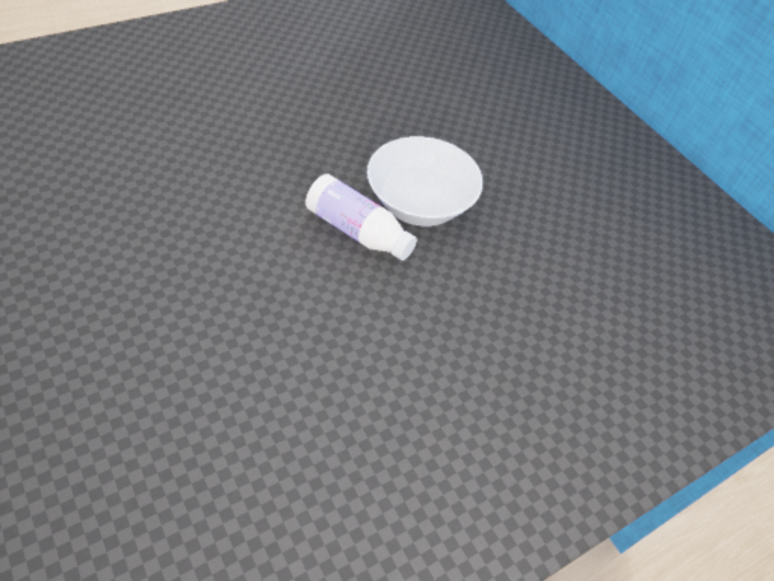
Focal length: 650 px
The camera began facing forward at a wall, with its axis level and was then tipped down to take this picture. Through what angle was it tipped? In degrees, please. 53
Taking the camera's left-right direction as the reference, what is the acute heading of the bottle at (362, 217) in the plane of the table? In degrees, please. 37
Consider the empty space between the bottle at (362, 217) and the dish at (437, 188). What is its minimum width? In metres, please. 0.008
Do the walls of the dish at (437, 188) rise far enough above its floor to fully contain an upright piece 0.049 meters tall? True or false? false
